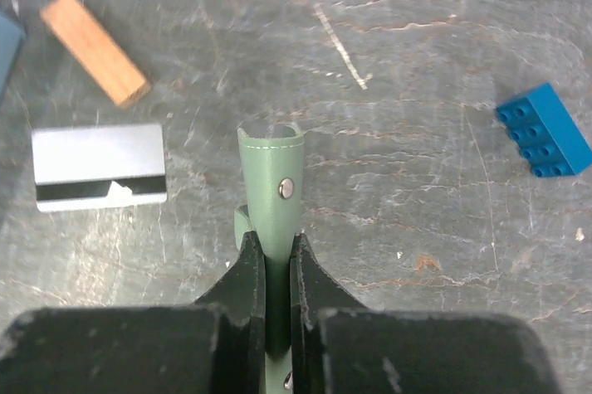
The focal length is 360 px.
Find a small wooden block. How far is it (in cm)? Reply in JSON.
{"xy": [67, 17], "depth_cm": 22.4}
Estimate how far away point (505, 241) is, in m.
0.27
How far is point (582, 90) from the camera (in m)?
0.27
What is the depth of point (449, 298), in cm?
26.4
